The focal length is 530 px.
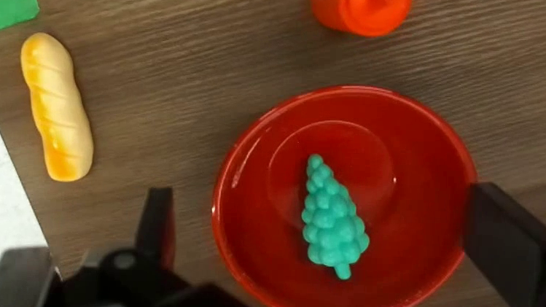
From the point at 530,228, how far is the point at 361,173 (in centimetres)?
24.9

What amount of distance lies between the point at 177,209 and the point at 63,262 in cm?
9.9

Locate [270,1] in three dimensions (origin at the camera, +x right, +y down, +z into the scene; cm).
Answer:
(-0.2, -9.9, 34.8)

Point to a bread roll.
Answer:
(57, 106)

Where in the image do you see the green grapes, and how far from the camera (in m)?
(334, 220), 0.367 m

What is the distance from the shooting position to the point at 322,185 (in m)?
0.366

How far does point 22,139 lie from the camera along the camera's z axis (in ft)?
1.205

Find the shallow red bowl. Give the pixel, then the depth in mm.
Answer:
(418, 176), 375 mm

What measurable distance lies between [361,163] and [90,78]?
197 mm

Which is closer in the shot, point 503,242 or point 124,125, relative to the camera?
point 503,242

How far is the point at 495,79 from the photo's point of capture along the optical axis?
37.1 centimetres

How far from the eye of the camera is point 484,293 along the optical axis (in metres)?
0.431

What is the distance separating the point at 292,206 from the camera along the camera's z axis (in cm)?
39.2

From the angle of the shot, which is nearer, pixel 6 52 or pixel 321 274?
pixel 6 52

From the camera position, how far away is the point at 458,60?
0.366m

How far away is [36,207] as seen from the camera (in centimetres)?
38.4

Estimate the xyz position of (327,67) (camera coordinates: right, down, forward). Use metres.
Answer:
(0.036, -0.058, 0.364)

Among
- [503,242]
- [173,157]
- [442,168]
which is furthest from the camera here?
[173,157]

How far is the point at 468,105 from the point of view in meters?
0.376

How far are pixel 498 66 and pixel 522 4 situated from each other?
1.60 inches
